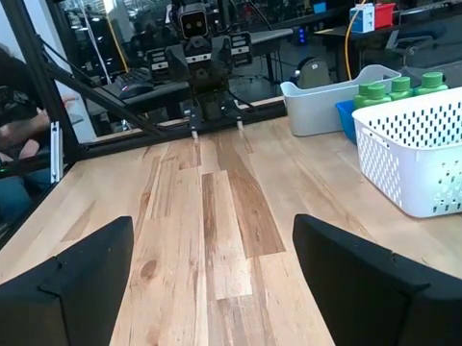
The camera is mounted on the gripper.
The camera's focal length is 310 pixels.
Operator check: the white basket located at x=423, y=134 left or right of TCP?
right

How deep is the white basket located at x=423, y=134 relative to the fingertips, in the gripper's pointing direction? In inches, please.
12.4 in

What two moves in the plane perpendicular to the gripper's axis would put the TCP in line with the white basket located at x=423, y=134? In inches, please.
right: 12.1 in and down: 1.7 in

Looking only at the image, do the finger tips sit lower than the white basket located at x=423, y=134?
yes

